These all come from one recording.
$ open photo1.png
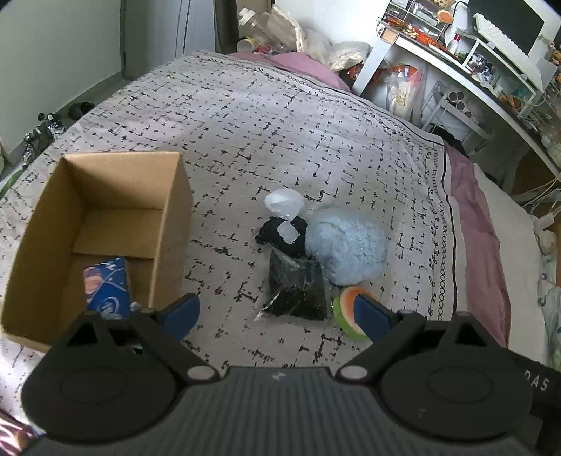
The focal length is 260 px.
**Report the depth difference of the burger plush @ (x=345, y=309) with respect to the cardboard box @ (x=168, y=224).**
49 millimeters

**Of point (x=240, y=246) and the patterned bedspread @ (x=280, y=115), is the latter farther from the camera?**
Yes

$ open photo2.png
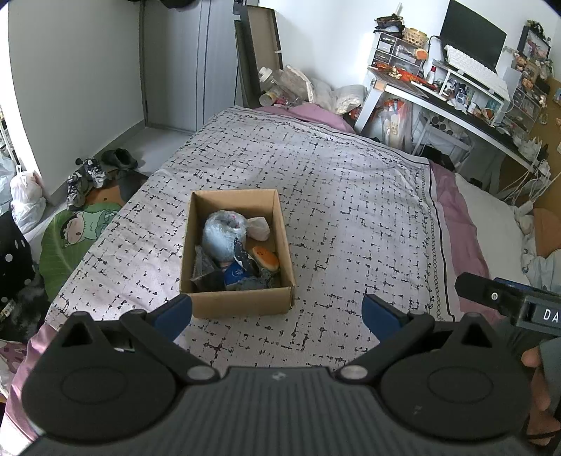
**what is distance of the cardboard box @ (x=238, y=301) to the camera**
336 millimeters

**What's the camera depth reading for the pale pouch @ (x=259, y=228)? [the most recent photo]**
462 millimeters

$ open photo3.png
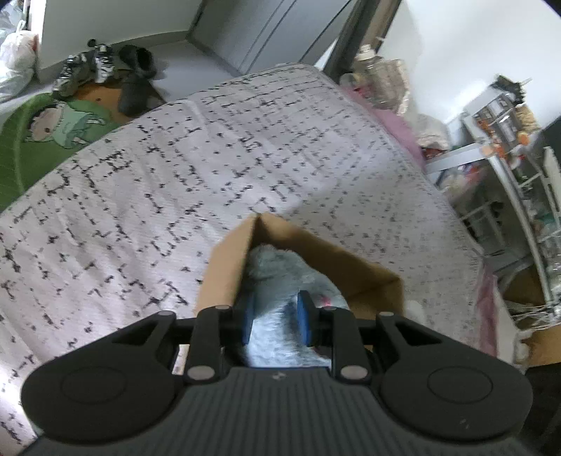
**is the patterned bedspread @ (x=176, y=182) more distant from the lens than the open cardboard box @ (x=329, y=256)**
Yes

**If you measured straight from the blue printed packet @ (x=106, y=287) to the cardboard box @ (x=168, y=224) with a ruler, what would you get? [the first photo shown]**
99 millimeters

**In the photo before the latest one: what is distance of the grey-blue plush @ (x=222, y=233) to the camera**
401 millimeters

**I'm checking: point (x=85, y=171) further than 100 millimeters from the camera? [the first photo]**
Yes

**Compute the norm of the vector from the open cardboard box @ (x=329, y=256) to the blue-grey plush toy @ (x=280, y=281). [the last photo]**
68 millimeters

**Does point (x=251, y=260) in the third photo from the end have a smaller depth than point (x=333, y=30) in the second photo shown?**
Yes

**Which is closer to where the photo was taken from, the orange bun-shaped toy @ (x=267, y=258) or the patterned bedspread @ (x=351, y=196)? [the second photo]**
The orange bun-shaped toy

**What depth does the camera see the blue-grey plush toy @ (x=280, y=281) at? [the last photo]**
155 millimeters

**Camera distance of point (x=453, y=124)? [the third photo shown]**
854 millimeters

